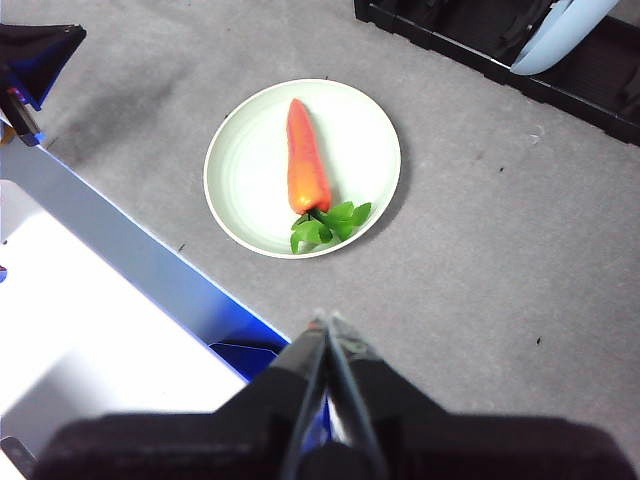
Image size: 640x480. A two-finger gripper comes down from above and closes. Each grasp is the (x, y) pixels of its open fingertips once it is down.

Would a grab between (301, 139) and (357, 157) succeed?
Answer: No

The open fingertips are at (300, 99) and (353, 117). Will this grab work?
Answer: No

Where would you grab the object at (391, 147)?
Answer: [[279, 179], [332, 157]]

